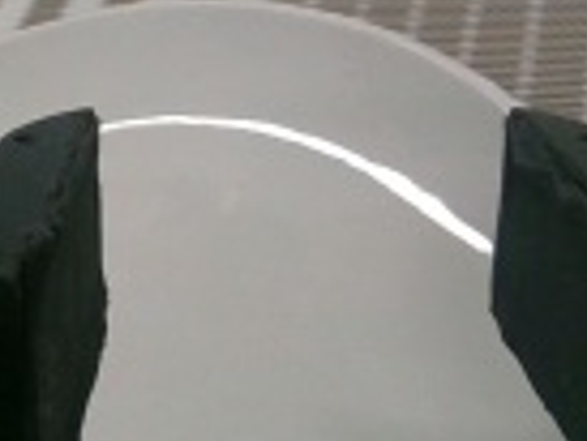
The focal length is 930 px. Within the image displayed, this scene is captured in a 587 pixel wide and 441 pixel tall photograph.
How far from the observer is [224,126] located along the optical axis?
20.1 centimetres

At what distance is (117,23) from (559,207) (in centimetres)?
13.7

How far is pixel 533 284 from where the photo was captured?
0.096 meters

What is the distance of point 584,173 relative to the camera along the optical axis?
89mm

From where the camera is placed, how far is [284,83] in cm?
19.3

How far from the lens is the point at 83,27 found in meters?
0.204

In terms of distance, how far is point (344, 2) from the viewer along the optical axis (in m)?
0.215

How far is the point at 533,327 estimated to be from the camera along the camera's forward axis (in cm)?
9.7

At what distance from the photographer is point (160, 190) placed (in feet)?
0.636

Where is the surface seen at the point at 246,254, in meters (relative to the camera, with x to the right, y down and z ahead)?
(-0.009, 0.006, 0.179)

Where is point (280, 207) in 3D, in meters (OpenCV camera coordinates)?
(-0.003, -0.003, 0.184)

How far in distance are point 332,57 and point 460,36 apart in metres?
0.033

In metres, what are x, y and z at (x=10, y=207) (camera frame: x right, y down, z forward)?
(-0.025, -0.001, 0.081)

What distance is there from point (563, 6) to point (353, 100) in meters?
0.052

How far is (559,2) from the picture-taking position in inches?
7.87

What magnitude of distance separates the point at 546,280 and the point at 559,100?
0.100 m
